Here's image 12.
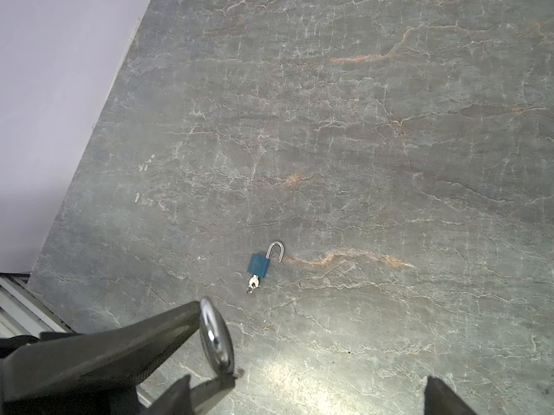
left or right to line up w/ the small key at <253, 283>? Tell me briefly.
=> Left!
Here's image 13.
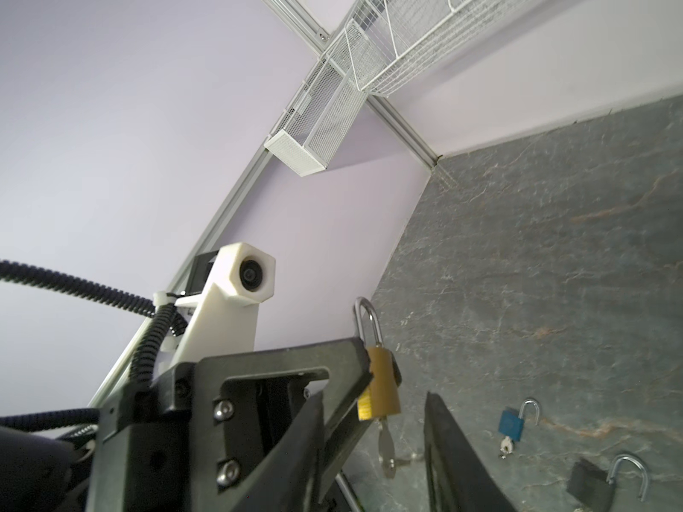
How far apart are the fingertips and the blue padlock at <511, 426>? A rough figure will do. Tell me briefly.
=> That's about 14 inches.
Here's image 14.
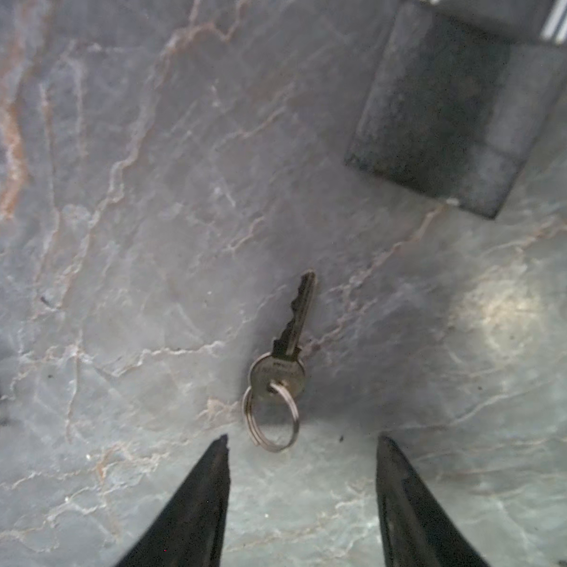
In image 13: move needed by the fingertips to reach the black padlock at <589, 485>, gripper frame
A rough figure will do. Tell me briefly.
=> Looks like 8 inches to the right, 9 inches down and 3 inches forward.
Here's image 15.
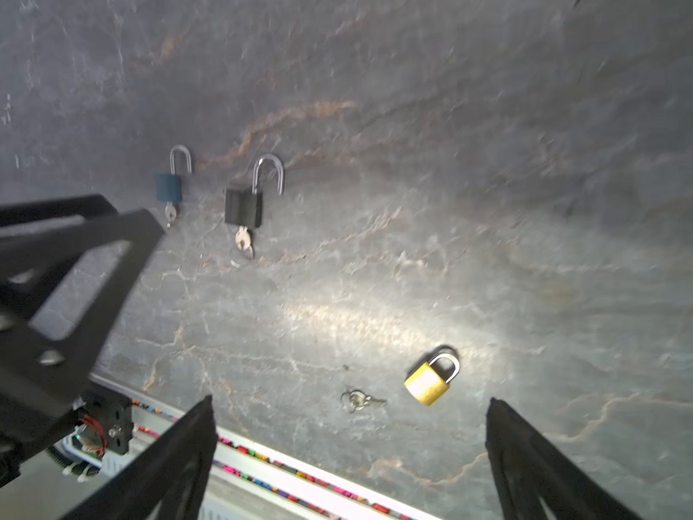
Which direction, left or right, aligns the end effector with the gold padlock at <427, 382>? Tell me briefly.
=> Looks like right.
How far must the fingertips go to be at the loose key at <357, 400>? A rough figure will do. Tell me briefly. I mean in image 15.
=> Distance is 7 inches.
